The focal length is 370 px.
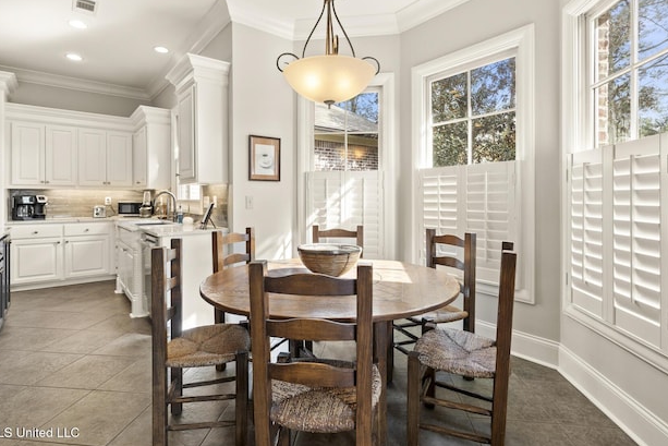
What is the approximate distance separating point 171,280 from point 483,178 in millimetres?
2405

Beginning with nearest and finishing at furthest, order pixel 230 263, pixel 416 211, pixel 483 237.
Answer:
pixel 230 263
pixel 483 237
pixel 416 211

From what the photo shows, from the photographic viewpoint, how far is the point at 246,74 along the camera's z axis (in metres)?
3.56

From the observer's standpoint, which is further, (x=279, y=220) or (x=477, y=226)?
(x=279, y=220)

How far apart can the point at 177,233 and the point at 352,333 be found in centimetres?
249

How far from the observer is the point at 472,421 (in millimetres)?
2003

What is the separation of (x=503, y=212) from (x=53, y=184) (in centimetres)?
576

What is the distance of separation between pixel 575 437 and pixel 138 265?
12.2 ft

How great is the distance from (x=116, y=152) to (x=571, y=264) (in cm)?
597

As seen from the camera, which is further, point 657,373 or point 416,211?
point 416,211

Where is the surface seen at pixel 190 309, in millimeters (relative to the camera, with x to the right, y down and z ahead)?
(-1283, 767, 3280)

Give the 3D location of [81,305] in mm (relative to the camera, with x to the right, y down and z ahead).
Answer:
(-2851, 933, 4141)

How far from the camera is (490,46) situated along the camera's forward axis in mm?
2960

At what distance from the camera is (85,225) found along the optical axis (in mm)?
5117

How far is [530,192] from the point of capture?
2.75 meters

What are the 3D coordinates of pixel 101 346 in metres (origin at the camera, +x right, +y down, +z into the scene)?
(-1.89, 1.00, 3.00)

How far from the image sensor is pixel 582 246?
7.56ft

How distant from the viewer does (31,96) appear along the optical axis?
5.29m

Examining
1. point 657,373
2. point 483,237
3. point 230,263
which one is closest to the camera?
point 657,373

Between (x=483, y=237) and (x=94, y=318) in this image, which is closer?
(x=483, y=237)

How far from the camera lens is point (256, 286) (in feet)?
3.93

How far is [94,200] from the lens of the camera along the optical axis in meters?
5.82

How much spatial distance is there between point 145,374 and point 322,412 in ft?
5.90
